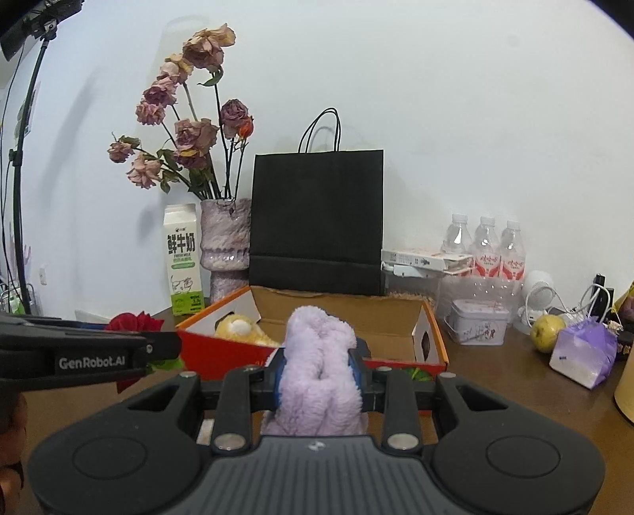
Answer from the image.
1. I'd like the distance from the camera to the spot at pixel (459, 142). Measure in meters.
0.512
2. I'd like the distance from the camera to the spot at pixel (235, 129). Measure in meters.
0.451
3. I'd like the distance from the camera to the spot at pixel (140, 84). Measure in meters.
0.657
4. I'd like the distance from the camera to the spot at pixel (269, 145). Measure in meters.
0.618
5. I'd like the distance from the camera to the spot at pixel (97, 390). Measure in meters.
0.298
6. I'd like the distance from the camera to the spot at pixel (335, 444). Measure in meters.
0.056
